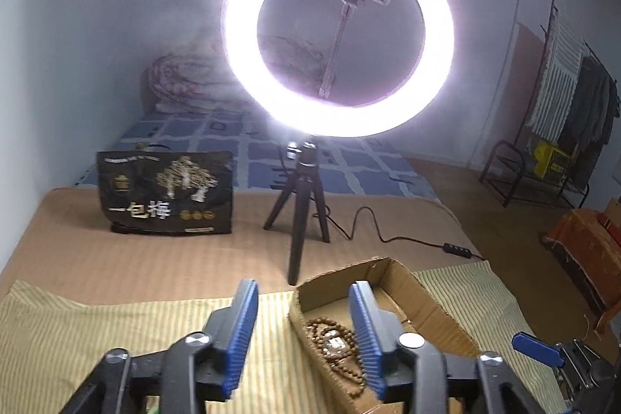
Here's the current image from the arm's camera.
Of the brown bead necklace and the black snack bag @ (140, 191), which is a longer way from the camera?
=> The black snack bag
